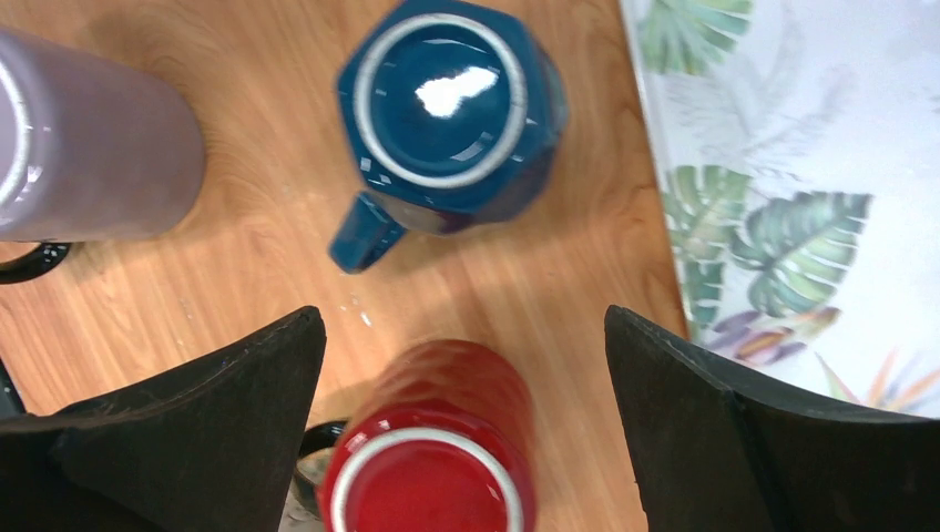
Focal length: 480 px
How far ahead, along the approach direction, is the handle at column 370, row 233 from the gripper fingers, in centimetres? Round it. 4 centimetres ahead.
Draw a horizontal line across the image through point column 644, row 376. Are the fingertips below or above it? In the image, the fingertips are above point column 644, row 376.
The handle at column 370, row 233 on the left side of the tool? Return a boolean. True
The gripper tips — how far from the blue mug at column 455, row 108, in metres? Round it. About 0.06 metres straight-line.
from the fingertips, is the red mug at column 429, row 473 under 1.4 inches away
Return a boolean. False
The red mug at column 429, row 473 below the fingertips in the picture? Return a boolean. True.
